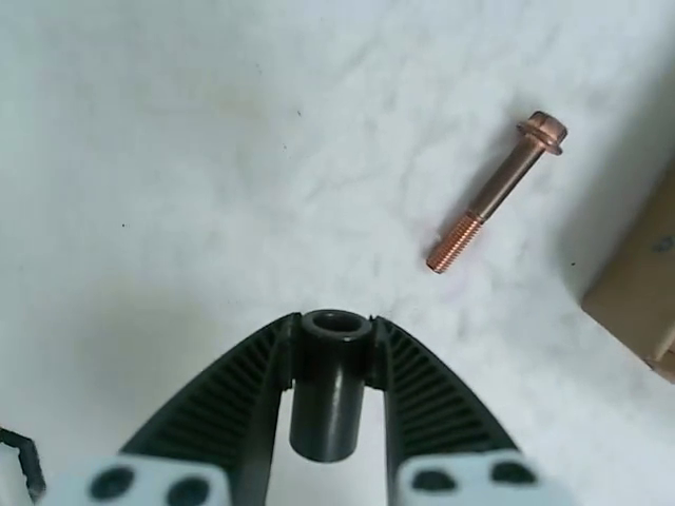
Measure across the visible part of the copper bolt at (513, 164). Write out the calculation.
Physical span ≈ 6.7 cm
Edge pixels: (435, 243), (557, 120)
Span in pixels = √((557 − 435)² + (243 − 120)²) = 173 px
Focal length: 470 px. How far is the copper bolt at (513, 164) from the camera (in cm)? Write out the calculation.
Distance from the camera = focal length × physical span ÷ span in pixels = 470 × 6.7 ÷ 173 = 18.2 cm
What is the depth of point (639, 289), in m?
0.181
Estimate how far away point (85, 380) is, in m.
0.229
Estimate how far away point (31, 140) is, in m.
0.199
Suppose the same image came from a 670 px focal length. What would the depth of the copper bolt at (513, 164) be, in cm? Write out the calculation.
Distance from the camera = focal length × physical span ÷ span in pixels = 670 × 6.7 ÷ 173 = 25.9 cm
